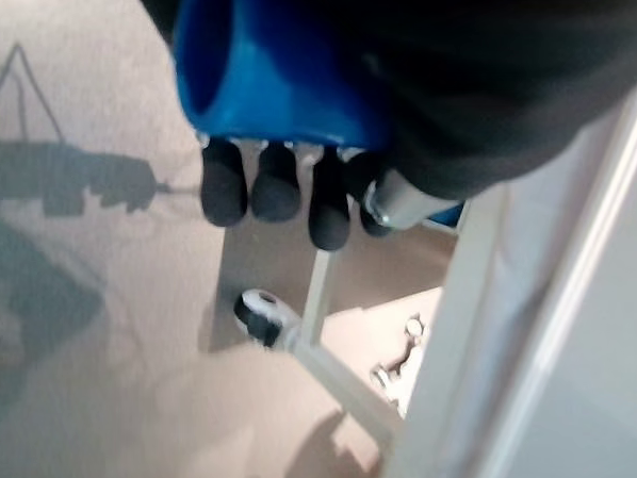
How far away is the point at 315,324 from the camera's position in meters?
0.582

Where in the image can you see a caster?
(262, 314)

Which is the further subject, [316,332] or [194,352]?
[194,352]

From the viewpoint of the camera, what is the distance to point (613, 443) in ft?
0.590

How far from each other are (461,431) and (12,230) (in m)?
0.565

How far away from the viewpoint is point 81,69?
0.435m

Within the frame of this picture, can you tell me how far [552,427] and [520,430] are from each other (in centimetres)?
1.9

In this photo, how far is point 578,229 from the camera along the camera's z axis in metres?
0.192

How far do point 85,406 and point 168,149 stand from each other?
1.551 ft

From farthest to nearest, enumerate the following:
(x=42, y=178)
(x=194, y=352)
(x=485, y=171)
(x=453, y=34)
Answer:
(x=194, y=352) > (x=42, y=178) > (x=485, y=171) > (x=453, y=34)

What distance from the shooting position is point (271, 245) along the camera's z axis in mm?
730

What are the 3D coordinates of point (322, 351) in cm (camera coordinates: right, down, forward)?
(0.6, 20.2, 59.1)

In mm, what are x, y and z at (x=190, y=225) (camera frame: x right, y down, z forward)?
(-230, -25, 600)

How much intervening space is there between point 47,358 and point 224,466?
1.897 feet

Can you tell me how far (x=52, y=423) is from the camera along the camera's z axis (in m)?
0.552

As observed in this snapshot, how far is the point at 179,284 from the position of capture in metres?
0.624

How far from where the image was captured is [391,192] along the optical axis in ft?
0.322

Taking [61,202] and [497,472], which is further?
[61,202]
